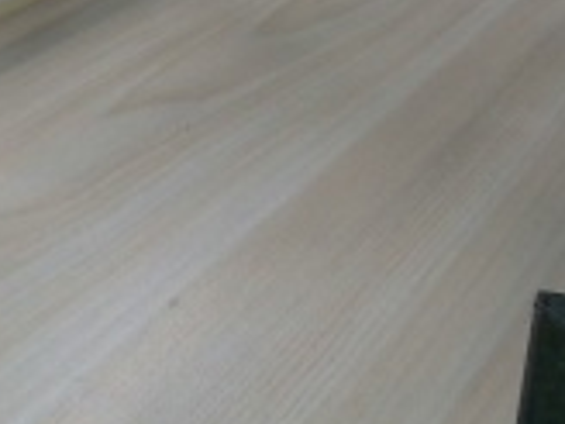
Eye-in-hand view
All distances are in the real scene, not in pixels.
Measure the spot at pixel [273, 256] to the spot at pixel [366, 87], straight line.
4.2 inches
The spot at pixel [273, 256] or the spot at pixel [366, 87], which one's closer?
The spot at pixel [273, 256]
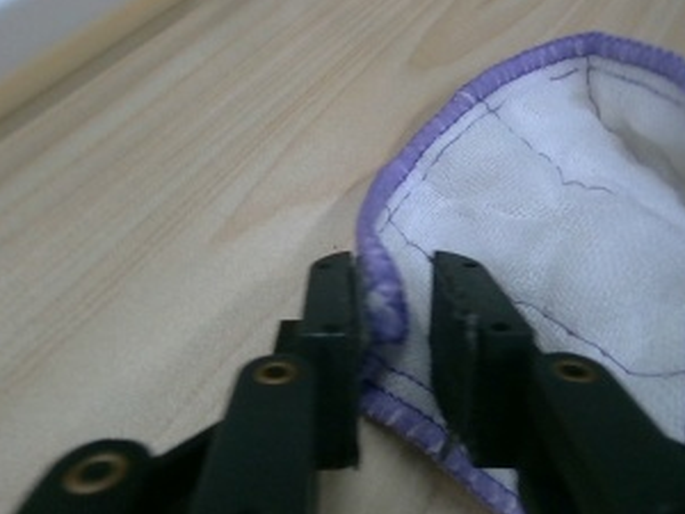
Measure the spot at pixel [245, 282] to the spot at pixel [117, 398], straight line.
1.4 inches
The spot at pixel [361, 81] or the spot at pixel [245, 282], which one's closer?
The spot at pixel [245, 282]
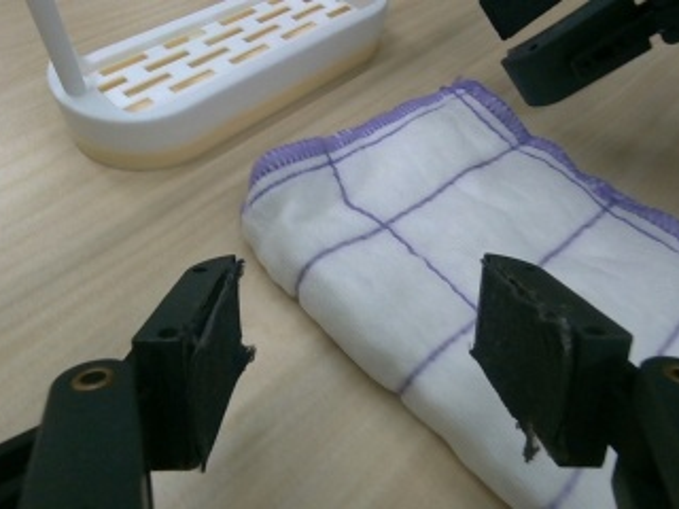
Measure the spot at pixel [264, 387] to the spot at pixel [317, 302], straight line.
1.2 inches
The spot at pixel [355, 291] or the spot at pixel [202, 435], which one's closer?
The spot at pixel [202, 435]
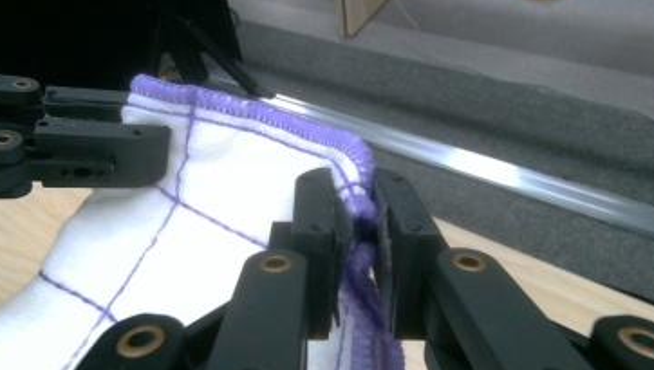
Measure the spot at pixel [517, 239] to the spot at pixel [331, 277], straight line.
42.8 inches
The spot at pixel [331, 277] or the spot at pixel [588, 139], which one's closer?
The spot at pixel [331, 277]
